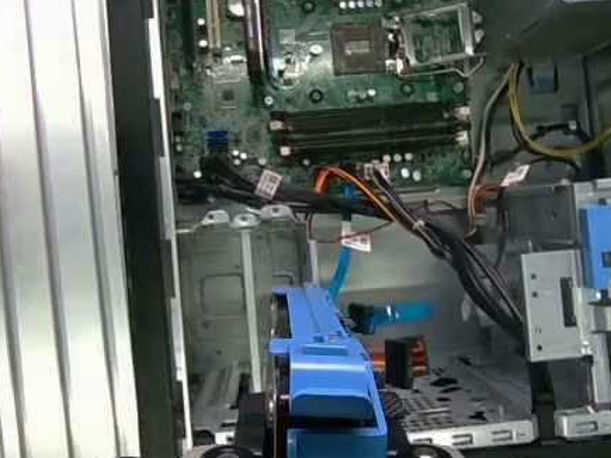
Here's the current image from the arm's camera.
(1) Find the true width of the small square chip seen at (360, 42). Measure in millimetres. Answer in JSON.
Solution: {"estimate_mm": 42}
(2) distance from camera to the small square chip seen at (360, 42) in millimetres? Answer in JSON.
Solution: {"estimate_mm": 456}
